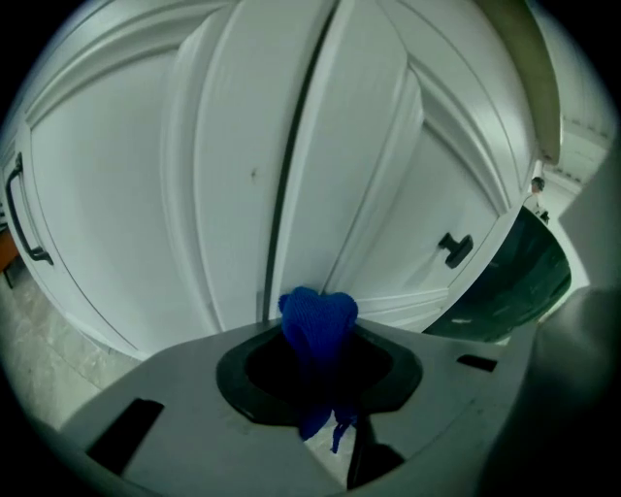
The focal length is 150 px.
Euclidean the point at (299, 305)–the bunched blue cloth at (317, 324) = 1.5 centimeters
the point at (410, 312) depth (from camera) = 16.4 centimeters
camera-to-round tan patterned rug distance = not in the image
